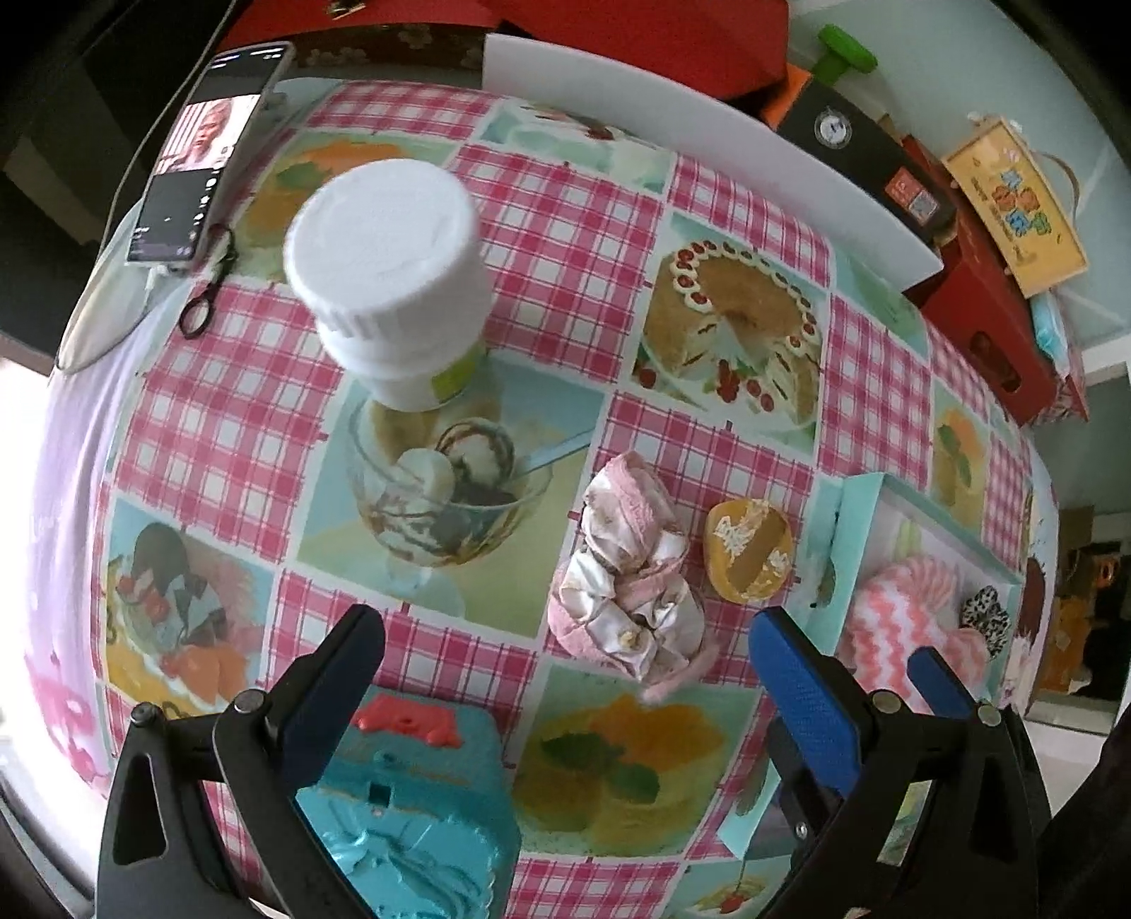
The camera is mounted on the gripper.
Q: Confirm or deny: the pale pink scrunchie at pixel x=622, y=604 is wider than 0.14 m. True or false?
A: False.
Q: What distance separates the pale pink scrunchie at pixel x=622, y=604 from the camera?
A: About 0.170 m.
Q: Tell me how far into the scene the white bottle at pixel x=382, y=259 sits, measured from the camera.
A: About 0.084 m.
